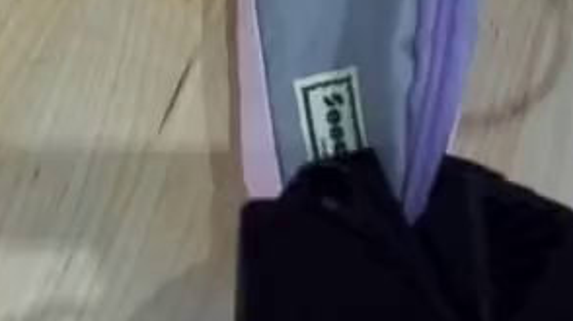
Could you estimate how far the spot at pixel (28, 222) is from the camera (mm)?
Its depth is about 239 millimetres.
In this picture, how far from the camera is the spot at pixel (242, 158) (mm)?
It's about 258 millimetres away.
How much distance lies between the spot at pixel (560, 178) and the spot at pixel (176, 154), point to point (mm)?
Estimated: 158 millimetres.
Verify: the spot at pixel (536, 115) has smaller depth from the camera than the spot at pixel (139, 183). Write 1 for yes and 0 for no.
0
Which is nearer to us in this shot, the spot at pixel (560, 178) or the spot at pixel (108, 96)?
Going with the spot at pixel (108, 96).
